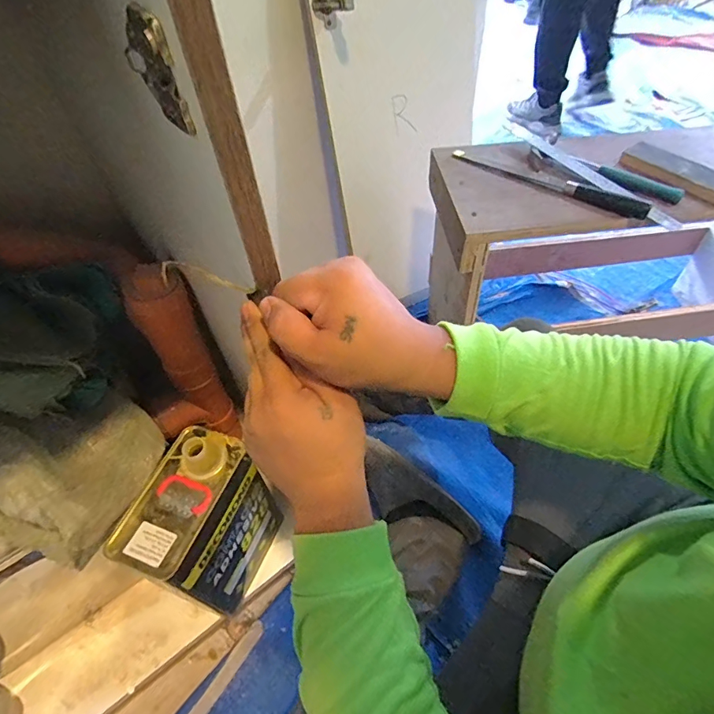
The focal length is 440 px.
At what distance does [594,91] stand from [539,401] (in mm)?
1902

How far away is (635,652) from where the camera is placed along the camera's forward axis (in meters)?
0.251

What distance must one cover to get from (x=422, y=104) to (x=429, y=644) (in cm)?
96.9

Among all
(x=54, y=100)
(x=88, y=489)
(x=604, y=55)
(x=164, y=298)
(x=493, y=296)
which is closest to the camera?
(x=88, y=489)

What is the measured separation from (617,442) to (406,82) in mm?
790

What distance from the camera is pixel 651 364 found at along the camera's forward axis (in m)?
0.313

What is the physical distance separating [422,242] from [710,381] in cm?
79.2

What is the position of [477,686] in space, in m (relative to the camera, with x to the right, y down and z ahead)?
(0.122, 0.332, 0.435)

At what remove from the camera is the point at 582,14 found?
155.3cm

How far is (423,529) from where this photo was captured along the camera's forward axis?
0.713 meters

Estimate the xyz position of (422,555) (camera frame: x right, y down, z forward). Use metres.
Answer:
(0.106, 0.316, 0.692)

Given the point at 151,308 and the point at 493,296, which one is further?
the point at 493,296

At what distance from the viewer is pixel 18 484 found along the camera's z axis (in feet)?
1.473

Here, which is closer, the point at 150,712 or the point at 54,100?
the point at 54,100

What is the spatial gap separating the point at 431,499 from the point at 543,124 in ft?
5.455

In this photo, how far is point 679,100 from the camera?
1.829 meters

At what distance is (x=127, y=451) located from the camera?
52.2 centimetres

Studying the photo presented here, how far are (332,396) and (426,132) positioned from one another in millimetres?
772

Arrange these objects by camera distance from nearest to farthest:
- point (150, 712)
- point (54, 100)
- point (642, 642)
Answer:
point (642, 642), point (54, 100), point (150, 712)

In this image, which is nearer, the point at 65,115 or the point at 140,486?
the point at 140,486

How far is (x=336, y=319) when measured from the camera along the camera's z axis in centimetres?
27.2

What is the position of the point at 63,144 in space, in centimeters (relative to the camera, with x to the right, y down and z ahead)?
(-40.3, -29.2, 63.1)

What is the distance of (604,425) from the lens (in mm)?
319
